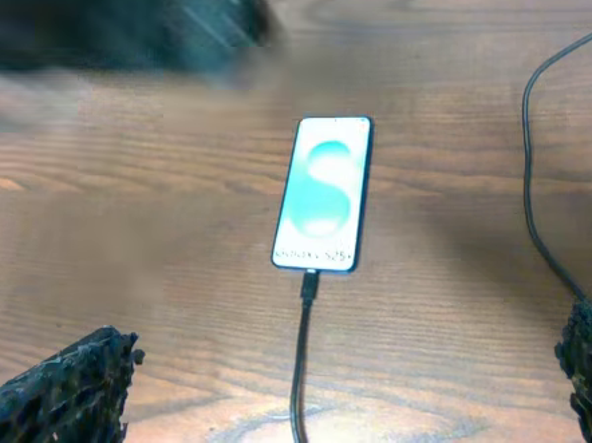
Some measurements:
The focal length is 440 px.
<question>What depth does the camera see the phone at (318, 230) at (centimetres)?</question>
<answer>38.0 cm</answer>
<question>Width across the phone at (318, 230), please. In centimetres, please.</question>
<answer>7.6 cm</answer>
